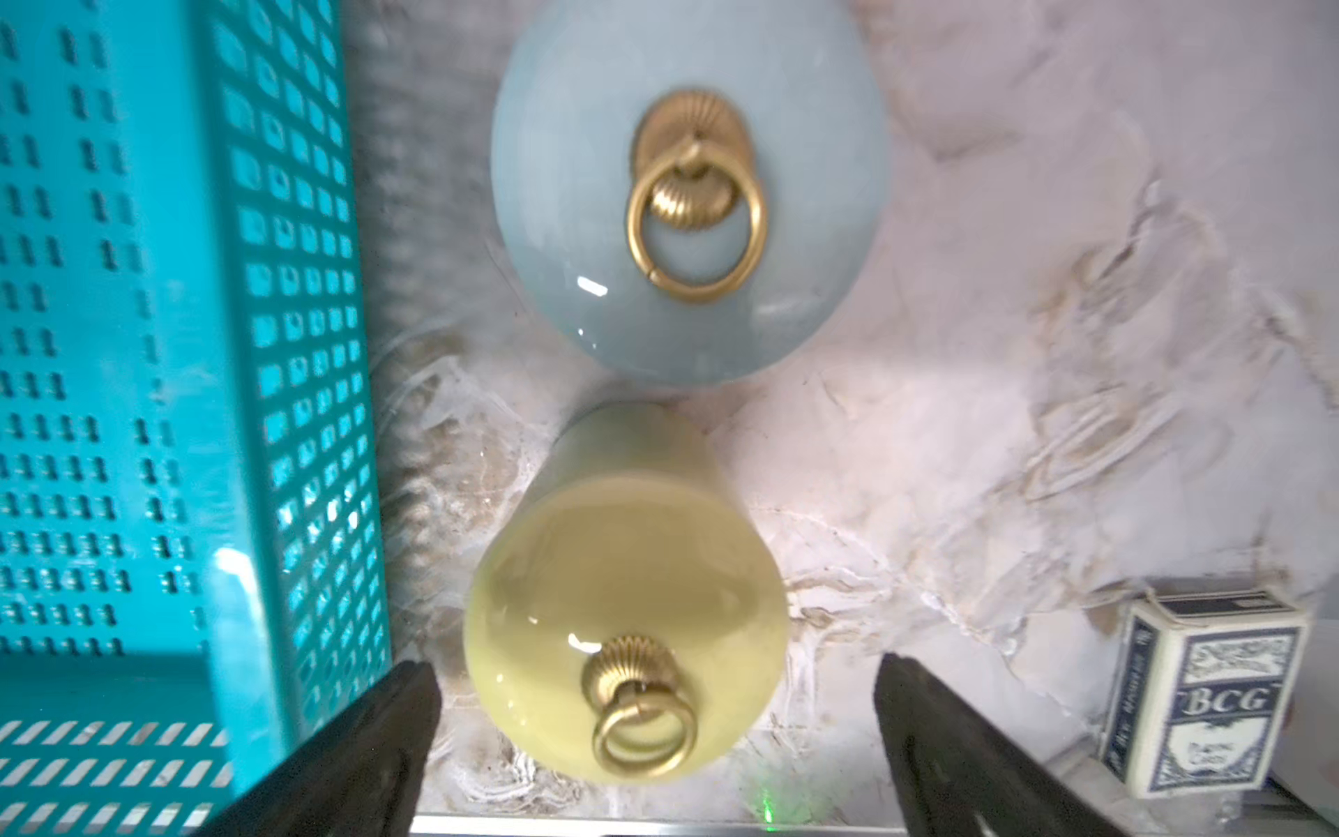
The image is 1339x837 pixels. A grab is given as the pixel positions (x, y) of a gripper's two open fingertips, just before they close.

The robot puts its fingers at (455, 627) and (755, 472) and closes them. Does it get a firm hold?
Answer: Yes

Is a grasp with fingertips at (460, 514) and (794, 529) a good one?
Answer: Yes

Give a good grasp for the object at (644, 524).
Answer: [[460, 589], [791, 593]]

